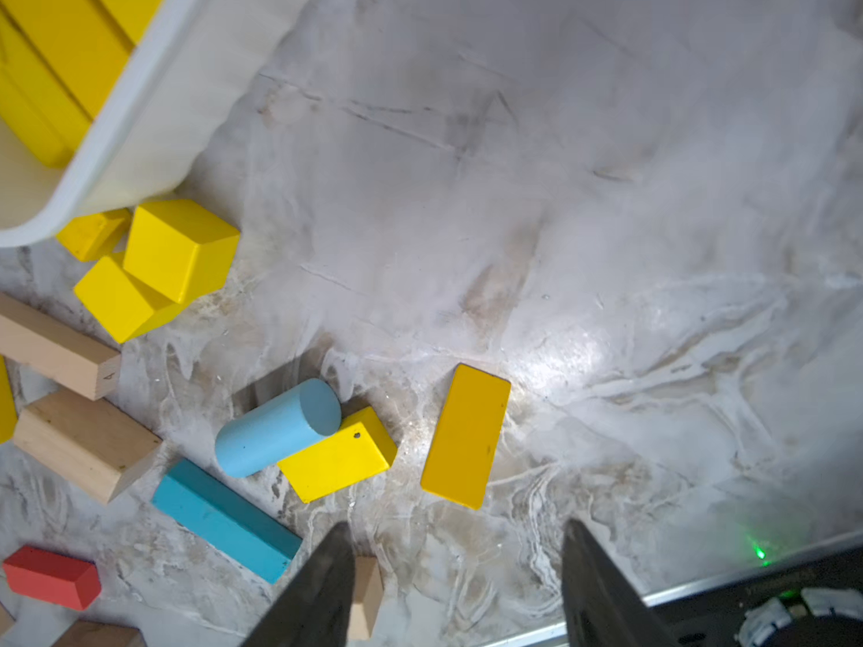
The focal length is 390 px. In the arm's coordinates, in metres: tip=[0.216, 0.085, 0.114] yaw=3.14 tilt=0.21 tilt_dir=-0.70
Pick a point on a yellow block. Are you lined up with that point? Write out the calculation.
Yellow block: pixel (468, 428)
Where the gripper would land: (495, 358)
Gap right in the picture ≈ -0.010 m
Gap up in the picture ≈ -0.025 m
Picture right, in the arm's axes = (cos(yaw), sin(yaw)) = (cos(3.14), sin(3.14)) = (-1.000, 0.002)
Picture up, in the arm's axes = (-sin(yaw), cos(yaw)) = (-0.002, -1.000)
Move = gap right × picture right + gap up × picture up = -0.010 × (-1.000, 0.002) + (-0.025) × (-0.002, -1.000) = (0.010, 0.025) m
New position = tip + move = (0.216, 0.085) + (0.010, 0.025) = (0.226, 0.110) m
Distance to move = √(0.010² + 0.025²) = 0.027 m
Lined up (within 0.02 m)? 0.027 ≥ 0.02, so no
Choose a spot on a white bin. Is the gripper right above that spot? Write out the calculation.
White bin: pixel (194, 36)
Where the gripper would land: (495, 358)
Gap right in the picture ≈ -0.089 m
Gap up in the picture ≈ 0.117 m
Picture right, in the arm's axes = (cos(yaw), sin(yaw)) = (cos(3.14), sin(3.14)) = (-1.000, 0.002)
Picture up, in the arm's axes = (-sin(yaw), cos(yaw)) = (-0.002, -1.000)
Move = gap right × picture right + gap up × picture up = -0.089 × (-1.000, 0.002) + 0.117 × (-0.002, -1.000) = (0.089, -0.117) m
New position = tip + move = (0.216, 0.085) + (0.089, -0.117) = (0.305, -0.032) m
Distance to move = √(0.089² + (-0.117)²) = 0.147 m
Lined up (within 0.02 m)? 0.147 ≥ 0.02, so no
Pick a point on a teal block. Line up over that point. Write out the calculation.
Teal block: pixel (191, 498)
Where the gripper would land: (495, 358)
Gap right in the picture ≈ -0.178 m
Gap up in the picture ≈ -0.090 m
Picture right, in the arm's axes = (cos(yaw), sin(yaw)) = (cos(3.14), sin(3.14)) = (-1.000, 0.002)
Picture up, in the arm's axes = (-sin(yaw), cos(yaw)) = (-0.002, -1.000)
Move = gap right × picture right + gap up × picture up = -0.178 × (-1.000, 0.002) + (-0.090) × (-0.002, -1.000) = (0.178, 0.090) m
New position = tip + move = (0.216, 0.085) + (0.178, 0.090) = (0.394, 0.175) m
Distance to move = √(0.178² + 0.090²) = 0.199 m
Lined up before the move (within 0.02 m)? 0.199 ≥ 0.02, so no
